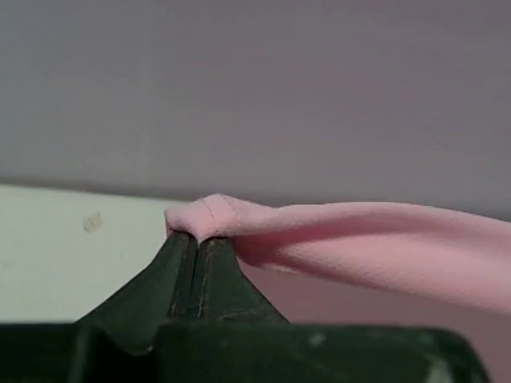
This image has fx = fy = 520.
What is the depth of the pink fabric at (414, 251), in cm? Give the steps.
Physical size ≈ 2.9 cm
Opposite edges: (406, 293), (423, 207)
Size in pixels = √((423 - 406)² + (293 - 207)²) = 88 px
Depth = focal length · physical size / size in pixels = 520 · 2.9 / 88 = 17.1 cm
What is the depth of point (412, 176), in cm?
72.2
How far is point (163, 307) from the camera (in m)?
0.09
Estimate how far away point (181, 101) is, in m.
0.62
